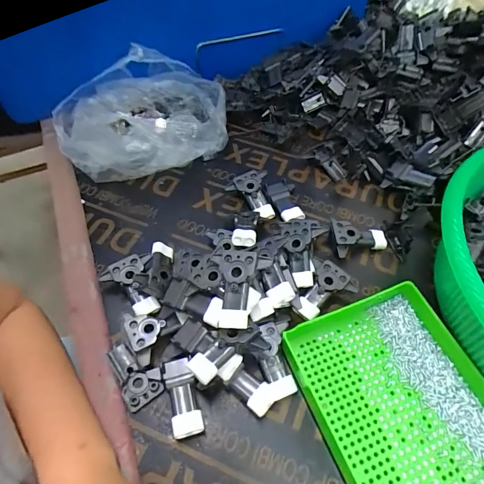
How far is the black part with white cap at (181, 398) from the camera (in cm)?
32.4
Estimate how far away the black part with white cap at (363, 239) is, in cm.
42.1
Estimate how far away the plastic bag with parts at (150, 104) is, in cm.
47.9
